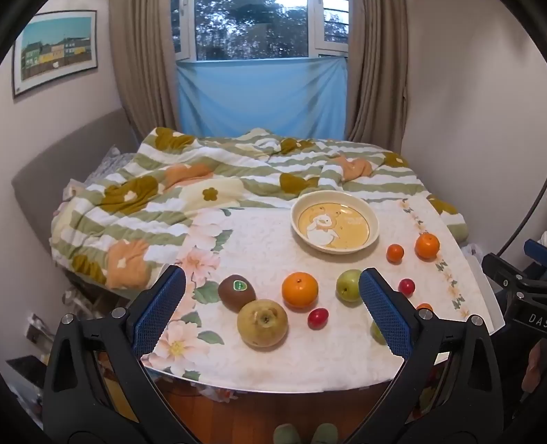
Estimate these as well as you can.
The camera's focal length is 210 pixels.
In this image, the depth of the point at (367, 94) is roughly 118.7 cm.
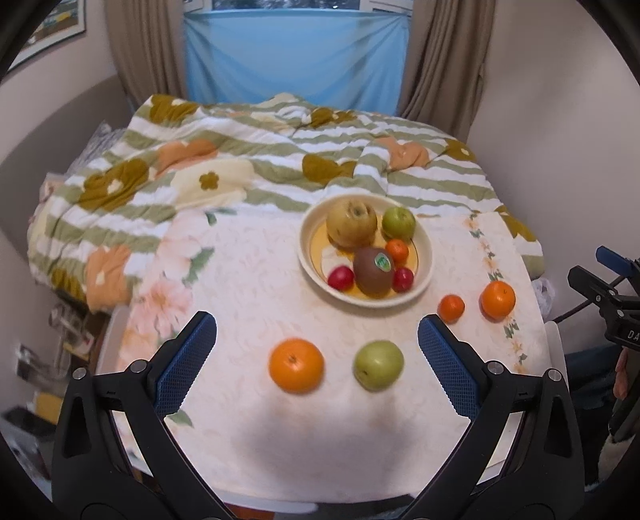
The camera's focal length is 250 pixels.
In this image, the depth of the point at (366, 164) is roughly 74.4 cm.
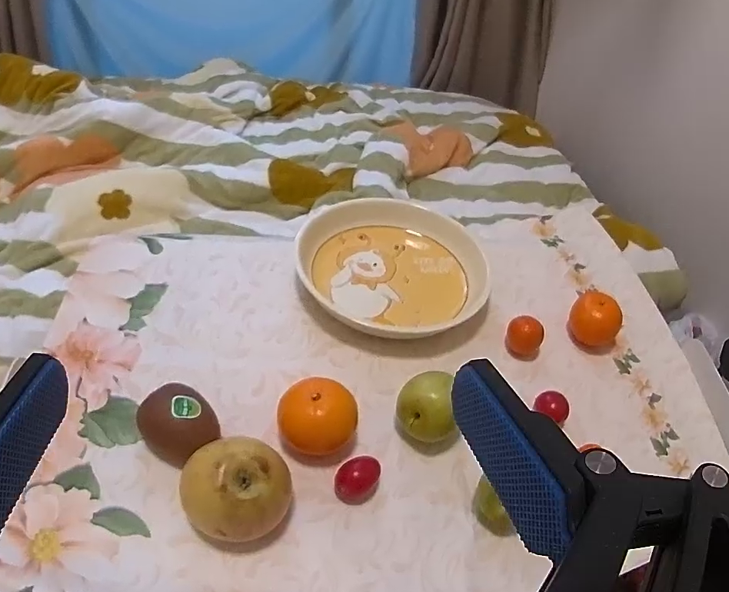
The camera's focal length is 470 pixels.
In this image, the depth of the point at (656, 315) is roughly 48.4 cm.
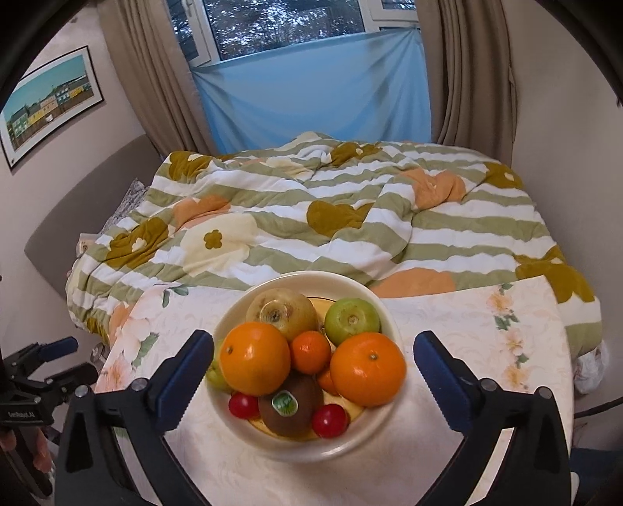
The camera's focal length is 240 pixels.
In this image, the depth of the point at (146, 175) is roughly 118.4 cm.
